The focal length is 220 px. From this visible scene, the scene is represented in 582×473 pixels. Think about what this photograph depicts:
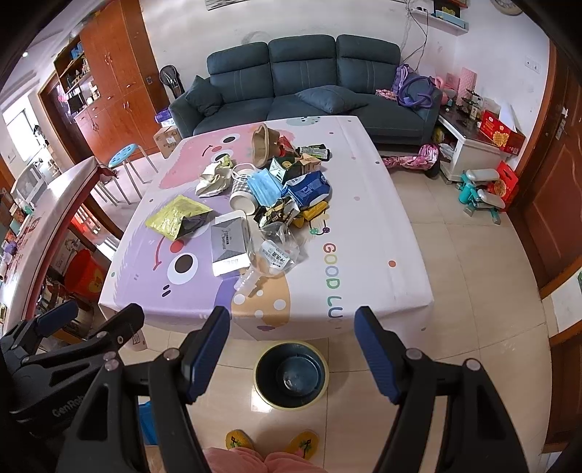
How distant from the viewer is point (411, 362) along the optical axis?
73 mm

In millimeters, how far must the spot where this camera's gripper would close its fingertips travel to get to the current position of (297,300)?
188

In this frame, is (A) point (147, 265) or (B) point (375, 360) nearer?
(B) point (375, 360)

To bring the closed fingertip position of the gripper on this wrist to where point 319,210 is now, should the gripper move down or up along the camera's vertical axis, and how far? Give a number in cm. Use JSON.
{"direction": "up", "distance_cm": 10.9}

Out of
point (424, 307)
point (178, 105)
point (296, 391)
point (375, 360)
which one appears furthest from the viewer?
point (178, 105)

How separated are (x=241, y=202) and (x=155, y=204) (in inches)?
10.96

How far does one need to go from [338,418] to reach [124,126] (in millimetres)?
3159

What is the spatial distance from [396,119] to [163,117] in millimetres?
2138

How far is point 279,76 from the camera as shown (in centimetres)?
149.7

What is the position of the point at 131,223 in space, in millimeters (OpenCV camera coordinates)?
(-414, -71, 464)

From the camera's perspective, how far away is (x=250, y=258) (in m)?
0.35

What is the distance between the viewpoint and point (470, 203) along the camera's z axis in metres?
1.17

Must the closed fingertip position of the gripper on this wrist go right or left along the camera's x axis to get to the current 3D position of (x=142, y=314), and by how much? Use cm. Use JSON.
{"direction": "left", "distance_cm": 10.5}

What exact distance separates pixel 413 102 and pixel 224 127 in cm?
139.1

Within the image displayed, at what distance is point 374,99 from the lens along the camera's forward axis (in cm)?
132.7

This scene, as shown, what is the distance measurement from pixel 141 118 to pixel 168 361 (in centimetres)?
271.6

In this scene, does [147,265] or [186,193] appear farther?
[186,193]

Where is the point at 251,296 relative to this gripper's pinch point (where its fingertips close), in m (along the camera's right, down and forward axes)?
(-0.061, 0.032, 0.195)

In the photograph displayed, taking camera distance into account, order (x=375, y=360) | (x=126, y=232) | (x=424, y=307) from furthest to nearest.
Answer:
(x=126, y=232)
(x=424, y=307)
(x=375, y=360)

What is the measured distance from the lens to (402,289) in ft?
0.99

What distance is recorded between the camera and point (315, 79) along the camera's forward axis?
57.76 inches

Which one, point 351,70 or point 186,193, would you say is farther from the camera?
point 351,70

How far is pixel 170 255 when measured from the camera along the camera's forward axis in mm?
387

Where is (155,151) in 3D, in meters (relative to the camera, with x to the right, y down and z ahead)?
(-1.600, -1.169, 2.066)

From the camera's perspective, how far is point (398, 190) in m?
1.32

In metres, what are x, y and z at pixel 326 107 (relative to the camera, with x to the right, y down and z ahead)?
(0.221, -0.908, 1.194)

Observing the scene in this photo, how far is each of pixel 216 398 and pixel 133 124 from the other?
2.71 metres
